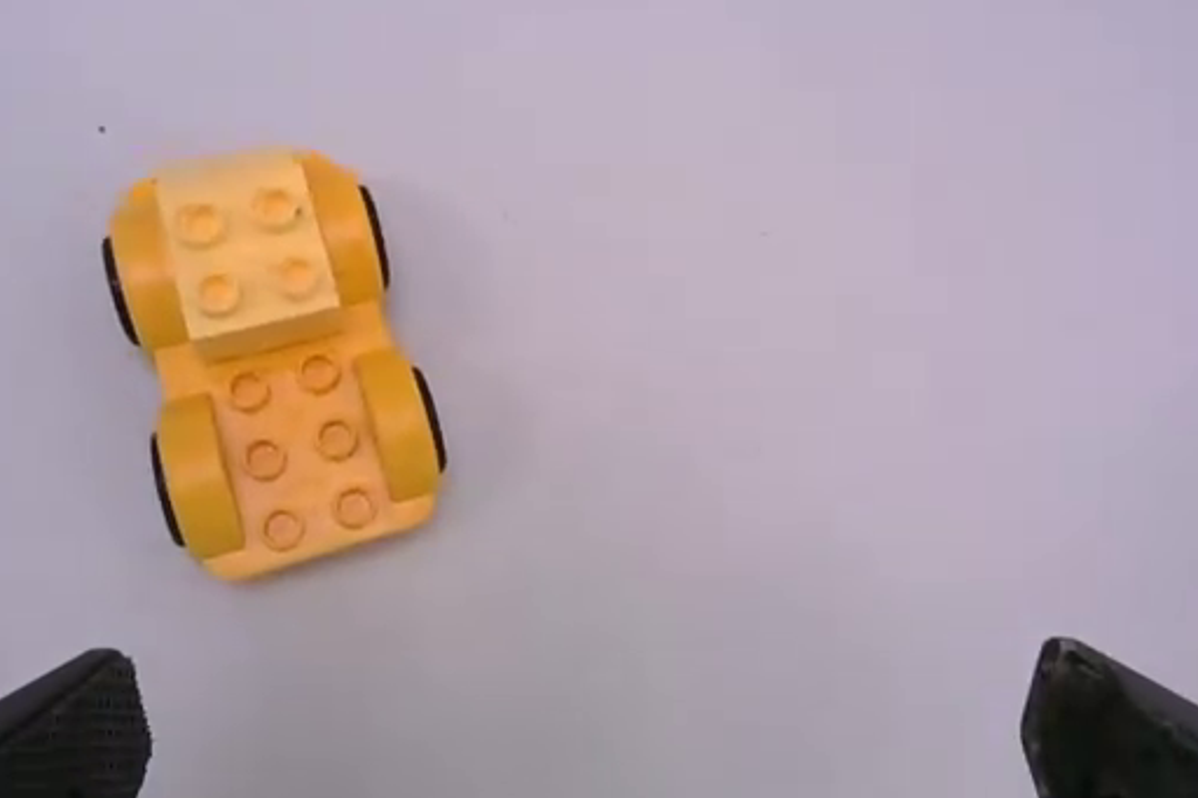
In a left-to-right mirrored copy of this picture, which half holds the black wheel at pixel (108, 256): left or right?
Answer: right
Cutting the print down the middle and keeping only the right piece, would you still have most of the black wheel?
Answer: no
